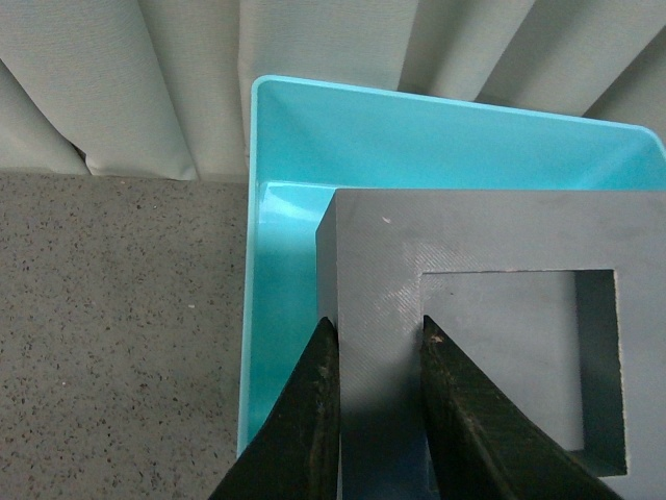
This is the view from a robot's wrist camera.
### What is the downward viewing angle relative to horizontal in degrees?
59

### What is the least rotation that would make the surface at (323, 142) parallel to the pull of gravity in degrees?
0

